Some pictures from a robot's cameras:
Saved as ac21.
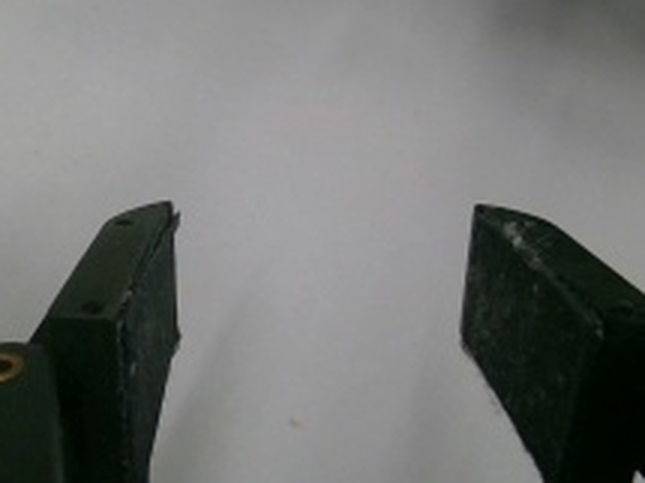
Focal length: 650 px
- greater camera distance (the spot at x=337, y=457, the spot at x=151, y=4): the spot at x=151, y=4
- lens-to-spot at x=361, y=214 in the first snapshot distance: 197 millimetres
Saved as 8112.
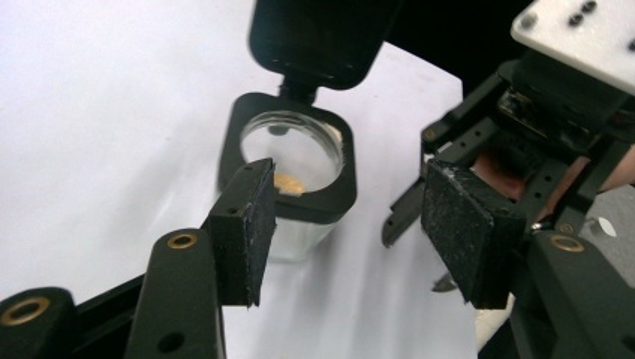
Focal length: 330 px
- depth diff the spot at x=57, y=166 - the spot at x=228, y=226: 137 millimetres
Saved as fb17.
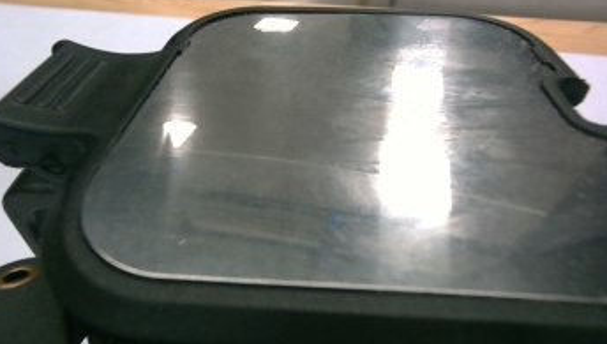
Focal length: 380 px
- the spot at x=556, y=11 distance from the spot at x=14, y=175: 2000 millimetres
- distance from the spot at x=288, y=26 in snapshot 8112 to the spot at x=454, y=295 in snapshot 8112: 232 millimetres
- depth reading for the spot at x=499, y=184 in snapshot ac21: 221 millimetres
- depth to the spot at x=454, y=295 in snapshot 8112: 260 millimetres
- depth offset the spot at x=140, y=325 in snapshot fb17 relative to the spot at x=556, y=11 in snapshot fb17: -1550 millimetres
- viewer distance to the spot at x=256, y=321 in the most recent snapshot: 53 millimetres
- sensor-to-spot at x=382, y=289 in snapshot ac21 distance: 187 millimetres
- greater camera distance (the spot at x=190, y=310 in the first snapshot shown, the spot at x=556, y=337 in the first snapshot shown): the spot at x=190, y=310 in the first snapshot shown
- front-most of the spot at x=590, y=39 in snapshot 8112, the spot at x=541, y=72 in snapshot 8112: the spot at x=590, y=39 in snapshot 8112
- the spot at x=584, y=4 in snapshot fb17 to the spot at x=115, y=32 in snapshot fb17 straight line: 2019 millimetres
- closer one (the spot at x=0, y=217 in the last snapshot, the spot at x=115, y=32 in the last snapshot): the spot at x=0, y=217 in the last snapshot
